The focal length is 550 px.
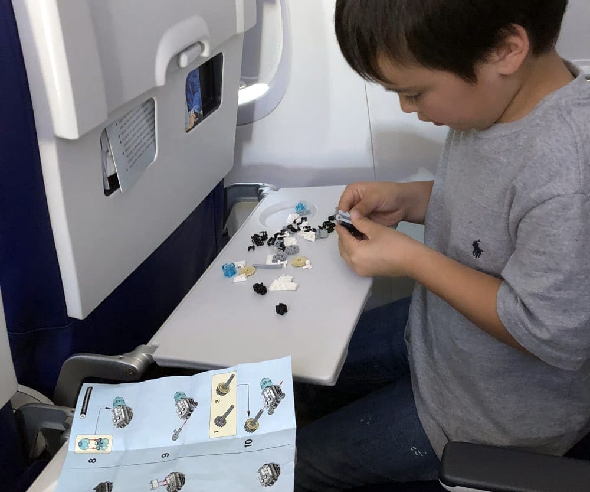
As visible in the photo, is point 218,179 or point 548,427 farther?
point 218,179

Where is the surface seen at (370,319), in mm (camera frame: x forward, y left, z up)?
(975, -132, -130)

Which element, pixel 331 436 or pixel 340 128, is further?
pixel 340 128

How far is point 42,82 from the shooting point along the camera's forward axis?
46 cm

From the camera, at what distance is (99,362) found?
0.61m

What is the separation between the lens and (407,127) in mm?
1030

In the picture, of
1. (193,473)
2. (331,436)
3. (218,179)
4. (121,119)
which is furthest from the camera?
(218,179)

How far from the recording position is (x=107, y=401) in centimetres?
55

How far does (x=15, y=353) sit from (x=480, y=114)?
0.59m

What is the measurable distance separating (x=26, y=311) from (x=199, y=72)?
0.41 meters

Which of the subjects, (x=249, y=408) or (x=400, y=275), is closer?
(x=249, y=408)

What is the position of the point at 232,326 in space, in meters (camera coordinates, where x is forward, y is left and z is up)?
(0.65, 0.07, -0.09)

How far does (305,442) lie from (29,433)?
353 millimetres

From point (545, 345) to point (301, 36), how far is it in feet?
2.24

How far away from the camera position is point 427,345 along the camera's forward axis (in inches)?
30.7

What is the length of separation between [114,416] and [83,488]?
7 centimetres

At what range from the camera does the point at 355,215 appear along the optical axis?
731 mm

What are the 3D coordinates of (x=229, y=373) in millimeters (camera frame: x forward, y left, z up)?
(552, 65, -127)

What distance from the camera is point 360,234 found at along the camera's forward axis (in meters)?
0.75

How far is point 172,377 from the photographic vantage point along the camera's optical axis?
0.56 metres

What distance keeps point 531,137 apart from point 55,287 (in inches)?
20.5

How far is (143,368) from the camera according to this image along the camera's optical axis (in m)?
0.61

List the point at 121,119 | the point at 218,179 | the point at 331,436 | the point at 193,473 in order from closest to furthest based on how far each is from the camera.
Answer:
the point at 193,473 → the point at 121,119 → the point at 331,436 → the point at 218,179
